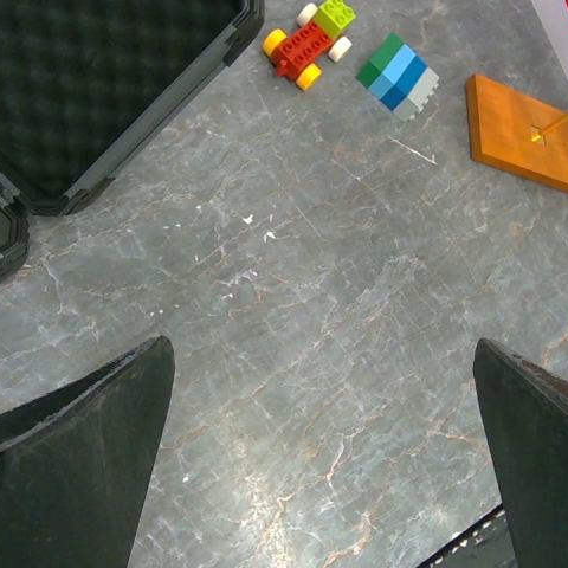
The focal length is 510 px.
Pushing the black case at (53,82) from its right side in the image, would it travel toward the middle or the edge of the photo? The edge
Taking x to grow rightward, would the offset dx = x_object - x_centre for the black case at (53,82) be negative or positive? Negative
